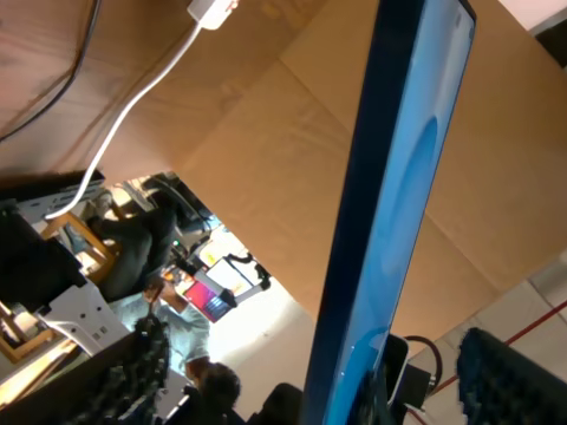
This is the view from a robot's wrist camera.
The depth at the point at (86, 124) is 56 cm.
In this image, the depth of the point at (357, 188) is roughly 8 cm.
The distance of the point at (73, 195) from the point at (106, 74) is about 23 cm.
